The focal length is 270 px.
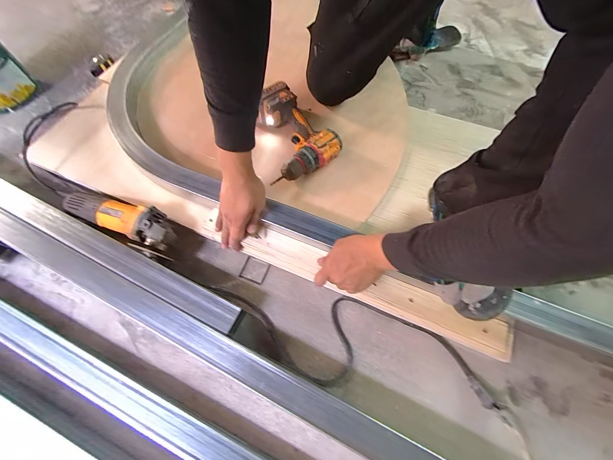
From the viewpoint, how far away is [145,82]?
71.5 cm

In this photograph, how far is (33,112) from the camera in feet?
2.370

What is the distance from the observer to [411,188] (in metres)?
0.605

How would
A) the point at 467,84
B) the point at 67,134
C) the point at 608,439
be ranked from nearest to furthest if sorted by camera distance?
the point at 608,439, the point at 67,134, the point at 467,84

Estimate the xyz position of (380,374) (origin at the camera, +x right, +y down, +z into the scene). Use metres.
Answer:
(0.132, 0.255, 0.471)

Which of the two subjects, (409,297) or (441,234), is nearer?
(441,234)

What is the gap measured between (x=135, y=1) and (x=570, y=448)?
161.4cm

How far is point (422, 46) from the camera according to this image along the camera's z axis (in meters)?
0.805

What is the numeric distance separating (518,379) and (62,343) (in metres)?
0.800

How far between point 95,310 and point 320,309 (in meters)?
0.428

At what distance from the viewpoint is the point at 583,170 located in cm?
16.7

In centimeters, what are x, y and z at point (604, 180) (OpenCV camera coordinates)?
(17.4, -2.9, 15.5)

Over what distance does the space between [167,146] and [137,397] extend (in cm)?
51.6

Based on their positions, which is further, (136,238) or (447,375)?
(136,238)

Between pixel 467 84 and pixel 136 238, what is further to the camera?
pixel 467 84

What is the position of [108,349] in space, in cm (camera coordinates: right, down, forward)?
(-34.9, 21.0, 47.0)

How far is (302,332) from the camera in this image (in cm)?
49.8

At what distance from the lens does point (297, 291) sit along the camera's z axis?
20.99 inches

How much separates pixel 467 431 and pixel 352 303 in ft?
0.859

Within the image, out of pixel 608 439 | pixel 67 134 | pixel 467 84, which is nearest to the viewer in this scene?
pixel 608 439

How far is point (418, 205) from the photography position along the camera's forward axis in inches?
22.90

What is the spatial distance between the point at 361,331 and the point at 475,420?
216mm

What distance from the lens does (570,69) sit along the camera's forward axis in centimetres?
22.4
